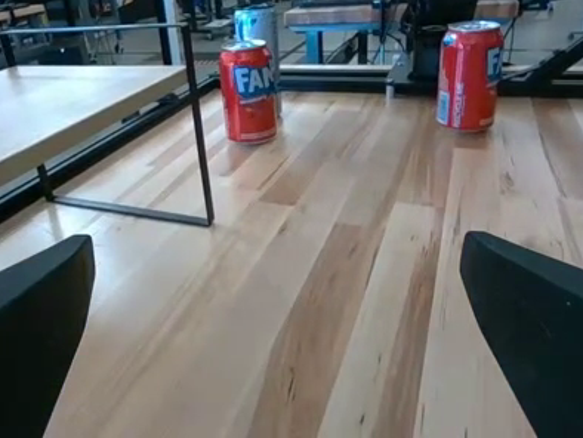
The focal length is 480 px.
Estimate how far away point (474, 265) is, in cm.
10.1
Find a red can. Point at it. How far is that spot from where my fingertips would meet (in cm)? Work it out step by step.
Where the fingertips would meet: pixel (278, 259), depth ~ 11.0 cm
Red can: pixel (472, 43), depth ~ 53.0 cm
Forward = object depth - fingertip depth = 53.0 - 11.0 = 42.0 cm
Right of the fingertips ~ 25.6 cm
Down from the fingertips ~ -16.6 cm
Total distance = sqrt(forward**2 + right**2 + down**2) = sqrt(42.0**2 + 25.6**2 + (-16.6)**2) = 51.9 cm
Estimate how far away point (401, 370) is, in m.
0.27
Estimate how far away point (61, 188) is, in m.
0.55
